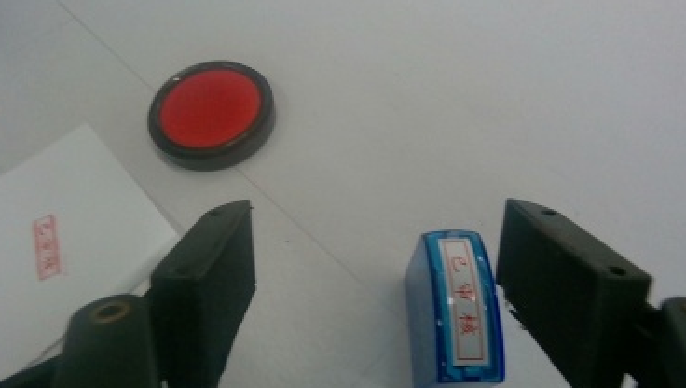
<question>Find the depth of the blue stamp at [455, 312]. No need to be exact. Reply in plain English.</question>
<answer>Depth: 12 cm.</answer>
<question>please estimate depth for the point at [623, 60]
No need to be exact. Reply in plain English.</question>
<answer>Its depth is about 24 cm.</answer>
<question>Tell me if the point at [480, 153] is farther away than the point at [593, 12]. Yes or no?</question>
<answer>No.</answer>
<question>In this picture, how far from the camera is the point at [498, 334]? No need to be exact. Reply in plain English.</question>
<answer>It's about 12 cm away.</answer>
